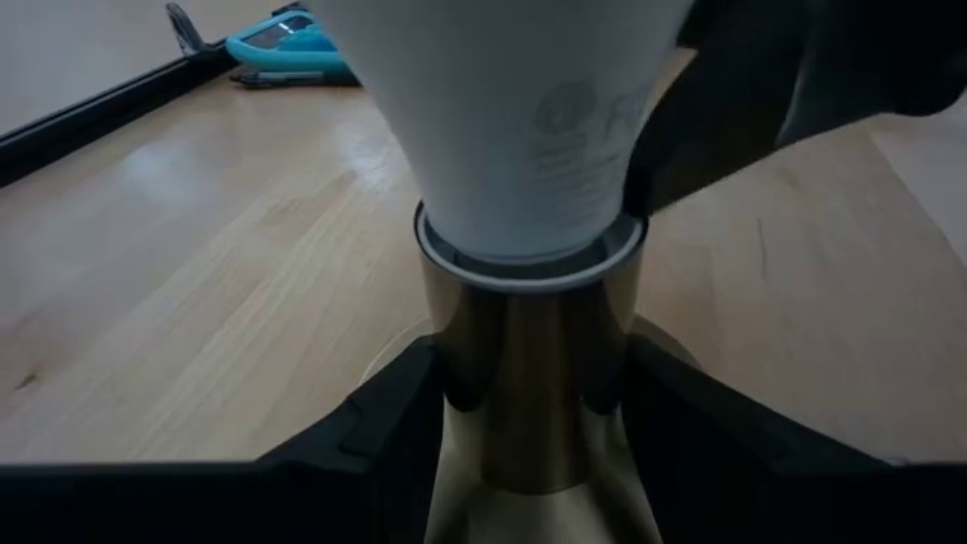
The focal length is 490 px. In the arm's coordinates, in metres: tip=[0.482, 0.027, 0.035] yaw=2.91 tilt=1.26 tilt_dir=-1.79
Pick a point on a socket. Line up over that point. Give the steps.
Socket: at (528, 377)
Going straight down, the gripper lands at: (532, 464)
Gap right in the image ≈ -0.002 m
Gap up in the image ≈ -0.019 m (measured in the arm's xy plane; from this camera angle, the point appears above the landing spot)
Image right, in the arm's axes = (cos(yaw), sin(yaw)) = (cos(2.91), sin(2.91)) = (-0.973, 0.230)
Image up, in the arm's axes = (-sin(yaw), cos(yaw)) = (-0.230, -0.973)
Move = gap right · image right + gap up · image up = -0.002 · (-0.973, 0.230) + (-0.019) · (-0.230, -0.973) = (0.006, 0.018) m
Goal = tip + move = (0.482, 0.027) + (0.006, 0.018) = (0.488, 0.045) m
Length of the move = √(0.006² + 0.018²) = 0.019 m
Lined up before moving (within 0.02 m)? 0.019 < 0.02, so yes
